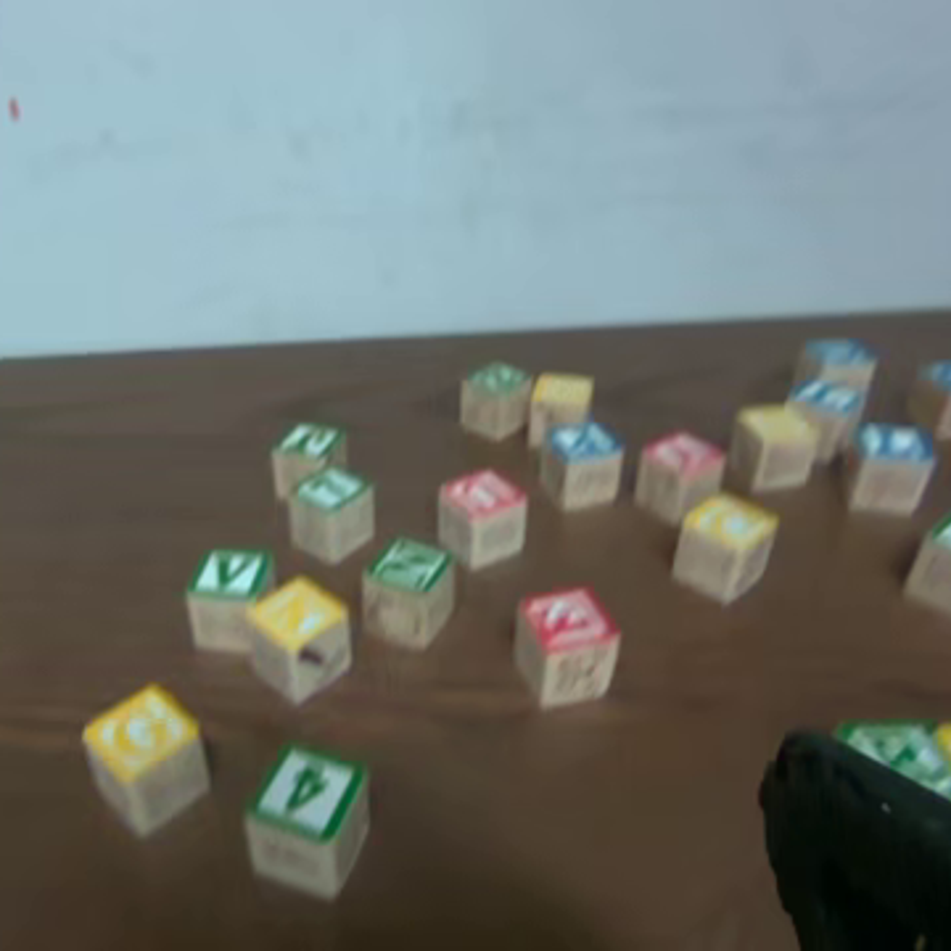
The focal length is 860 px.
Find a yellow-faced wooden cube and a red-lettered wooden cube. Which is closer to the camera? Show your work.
Yellow-faced wooden cube: pixel (143, 743), depth ≈ 28.8 cm
Red-lettered wooden cube: pixel (566, 632), depth ≈ 32.1 cm
Comparison: 28.8 < 32.1
Answer: yellow-faced wooden cube
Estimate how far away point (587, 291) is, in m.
0.603
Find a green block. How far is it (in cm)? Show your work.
Location: (307, 793)
Edge pixels: (268, 774), (349, 808)
Size in pixels = sqrt((349 - 268)^2 + (808 - 774)^2) = 88 px
Real size ≈ 2.9 cm
Depth = focal length * real size / size in pixels = 860 * 2.9 / 88 = 28.3 cm
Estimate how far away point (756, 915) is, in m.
0.260
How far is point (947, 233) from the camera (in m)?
0.581
